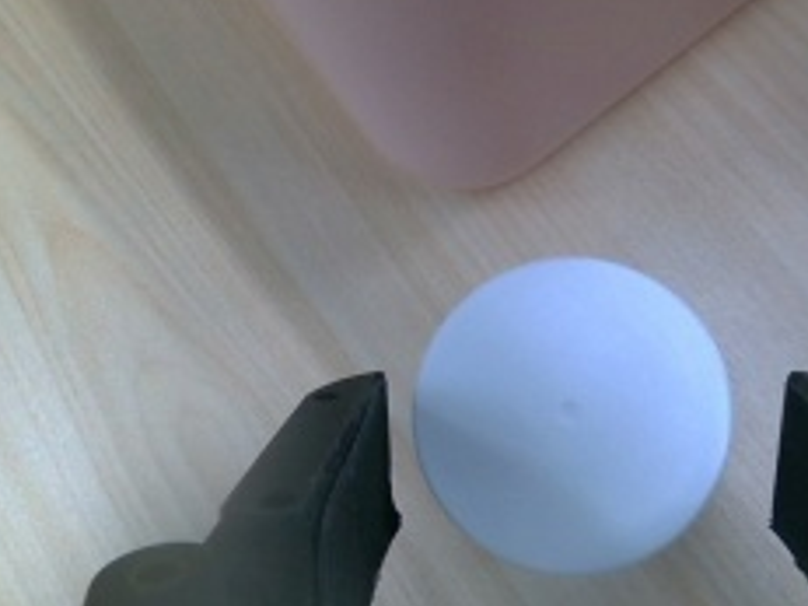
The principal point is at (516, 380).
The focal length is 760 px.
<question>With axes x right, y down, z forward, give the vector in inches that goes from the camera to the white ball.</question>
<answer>[0.3, 0.0, 3.8]</answer>
